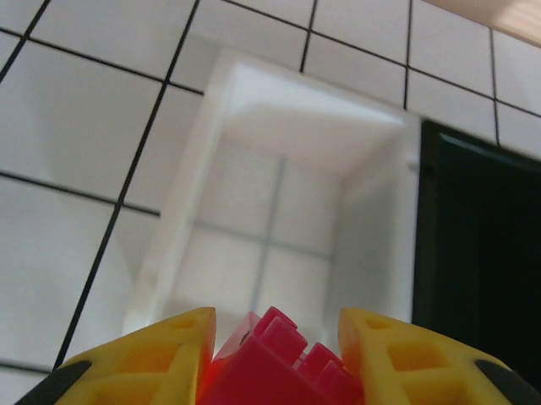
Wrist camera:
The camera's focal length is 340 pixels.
* **far object the white tray @ <304, 110> vs the spot at pixel <38, 14>:** The spot at pixel <38, 14>.
* **d(the spot at pixel <481, 243>, the magenta brick @ <272, 364>):** 25.3cm.
* **depth reading for the magenta brick @ <272, 364>:** 7.8cm.
* **3D dist the spot at pixel <477, 337> to the white tray @ <304, 110>:** 20.8cm.
* **farther from lens, the spot at pixel <481, 243> or the spot at pixel <32, 114>:** The spot at pixel <481, 243>.
* **distance between the spot at pixel <38, 14> and the spot at pixel <352, 168>:** 25.5cm.
